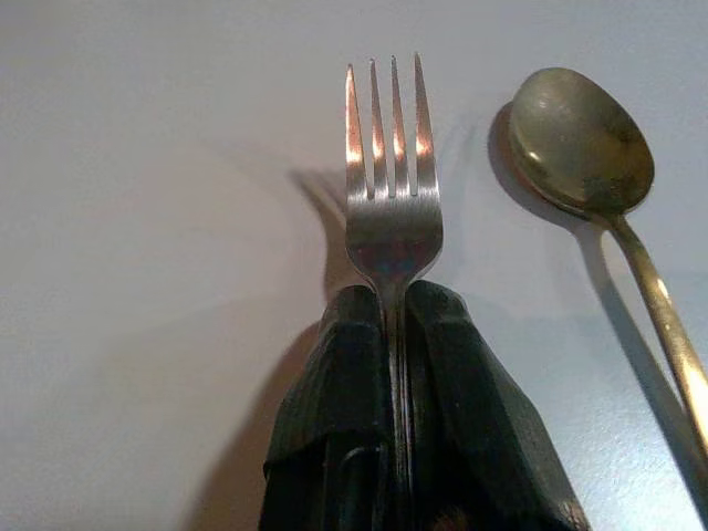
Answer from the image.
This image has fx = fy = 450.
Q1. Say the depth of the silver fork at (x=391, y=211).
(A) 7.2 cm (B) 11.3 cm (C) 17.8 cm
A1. (B) 11.3 cm

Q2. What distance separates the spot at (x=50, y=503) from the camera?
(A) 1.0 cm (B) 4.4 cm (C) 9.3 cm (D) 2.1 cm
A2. (C) 9.3 cm

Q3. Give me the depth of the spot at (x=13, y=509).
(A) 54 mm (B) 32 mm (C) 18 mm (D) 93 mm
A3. (D) 93 mm

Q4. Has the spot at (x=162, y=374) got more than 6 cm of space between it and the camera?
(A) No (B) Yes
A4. (B) Yes

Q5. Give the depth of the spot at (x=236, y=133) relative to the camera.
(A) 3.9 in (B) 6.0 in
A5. (B) 6.0 in

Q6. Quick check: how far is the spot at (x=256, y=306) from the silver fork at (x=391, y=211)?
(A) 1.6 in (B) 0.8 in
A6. (A) 1.6 in

